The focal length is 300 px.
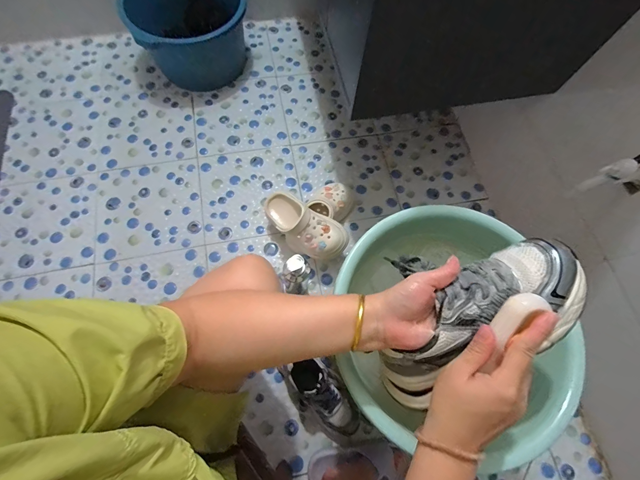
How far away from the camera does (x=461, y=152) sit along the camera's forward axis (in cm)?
98.5

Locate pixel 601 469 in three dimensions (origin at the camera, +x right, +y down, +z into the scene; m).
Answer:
(0.666, 0.542, 0.706)

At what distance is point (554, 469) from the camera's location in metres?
0.70

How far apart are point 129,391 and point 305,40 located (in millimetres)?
1275

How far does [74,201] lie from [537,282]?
1109 millimetres

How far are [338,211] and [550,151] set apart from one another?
57.9cm

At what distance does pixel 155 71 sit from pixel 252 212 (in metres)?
0.63

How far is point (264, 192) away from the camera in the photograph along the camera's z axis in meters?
0.90

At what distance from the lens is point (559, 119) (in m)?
0.75

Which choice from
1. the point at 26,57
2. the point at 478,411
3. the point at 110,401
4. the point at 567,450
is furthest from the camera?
the point at 26,57

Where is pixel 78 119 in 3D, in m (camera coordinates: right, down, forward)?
(-0.743, -0.371, 0.916)

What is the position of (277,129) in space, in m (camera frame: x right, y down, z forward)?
(-0.140, -0.364, 0.980)

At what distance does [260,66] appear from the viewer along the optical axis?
1.07 m

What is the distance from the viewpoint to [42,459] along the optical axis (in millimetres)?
137

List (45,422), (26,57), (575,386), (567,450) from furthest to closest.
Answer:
(26,57), (567,450), (575,386), (45,422)

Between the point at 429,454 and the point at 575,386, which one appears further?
the point at 575,386

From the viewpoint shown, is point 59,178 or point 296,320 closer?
point 296,320

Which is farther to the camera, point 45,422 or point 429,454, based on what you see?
point 429,454

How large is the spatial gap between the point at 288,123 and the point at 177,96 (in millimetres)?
389

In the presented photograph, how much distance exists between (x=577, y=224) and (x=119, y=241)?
1152mm

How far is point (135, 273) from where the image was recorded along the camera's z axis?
810 mm

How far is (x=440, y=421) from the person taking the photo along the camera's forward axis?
0.27 m

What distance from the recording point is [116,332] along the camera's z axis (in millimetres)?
195
